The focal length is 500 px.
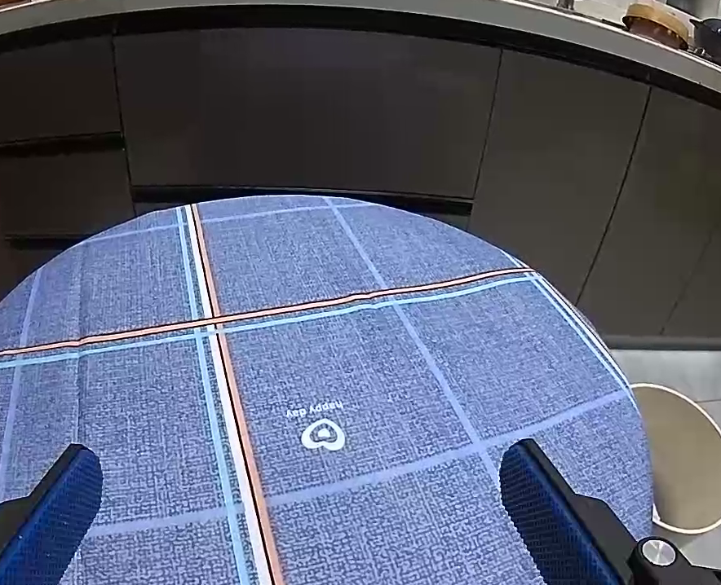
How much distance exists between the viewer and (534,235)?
3.374 feet

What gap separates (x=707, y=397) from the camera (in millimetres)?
1152

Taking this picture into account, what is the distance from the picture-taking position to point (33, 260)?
3.225ft

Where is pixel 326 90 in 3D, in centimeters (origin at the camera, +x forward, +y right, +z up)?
(81.8, -5.2, 35.1)

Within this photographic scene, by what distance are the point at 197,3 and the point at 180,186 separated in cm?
35.9

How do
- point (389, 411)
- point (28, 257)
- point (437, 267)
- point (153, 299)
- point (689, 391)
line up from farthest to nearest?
point (689, 391)
point (28, 257)
point (437, 267)
point (153, 299)
point (389, 411)

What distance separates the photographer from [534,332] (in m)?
0.415

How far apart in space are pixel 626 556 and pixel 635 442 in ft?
1.018

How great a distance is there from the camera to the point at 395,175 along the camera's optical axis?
92.8 centimetres

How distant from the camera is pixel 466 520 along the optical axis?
27.3 cm

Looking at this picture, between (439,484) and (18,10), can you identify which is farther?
(18,10)

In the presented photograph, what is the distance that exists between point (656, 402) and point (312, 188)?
0.696 metres

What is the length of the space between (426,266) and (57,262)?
0.363 meters

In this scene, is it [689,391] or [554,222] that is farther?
[689,391]

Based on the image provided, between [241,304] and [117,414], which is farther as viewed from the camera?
[241,304]

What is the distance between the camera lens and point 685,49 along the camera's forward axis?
1002 mm

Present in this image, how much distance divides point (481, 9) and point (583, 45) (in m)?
0.205

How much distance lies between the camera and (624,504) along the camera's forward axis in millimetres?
281

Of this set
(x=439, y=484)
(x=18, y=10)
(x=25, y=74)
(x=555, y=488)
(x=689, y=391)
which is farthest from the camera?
(x=689, y=391)

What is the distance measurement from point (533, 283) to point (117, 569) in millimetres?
421

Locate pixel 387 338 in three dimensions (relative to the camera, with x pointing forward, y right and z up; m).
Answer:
(0.393, 0.022, -0.036)

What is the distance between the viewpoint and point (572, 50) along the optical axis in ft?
2.566

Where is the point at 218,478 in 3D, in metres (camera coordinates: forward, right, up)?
(0.278, -0.084, -0.112)
